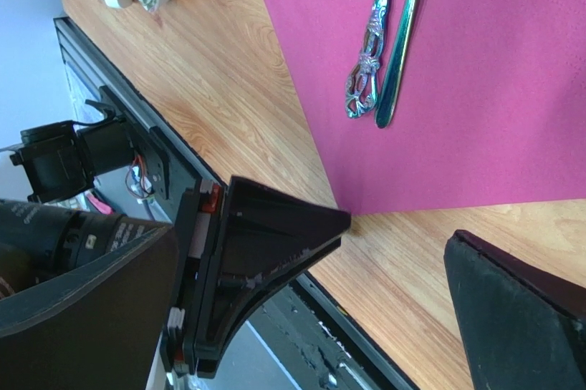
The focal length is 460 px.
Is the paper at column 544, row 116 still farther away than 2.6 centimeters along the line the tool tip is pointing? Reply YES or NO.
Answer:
YES.
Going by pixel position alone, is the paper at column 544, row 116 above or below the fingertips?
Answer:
The paper at column 544, row 116 appears above the fingertips in the image.
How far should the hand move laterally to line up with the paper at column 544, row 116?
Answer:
Laterally, the paper at column 544, row 116 lies away from the gripper tips by 9.2 centimeters right.
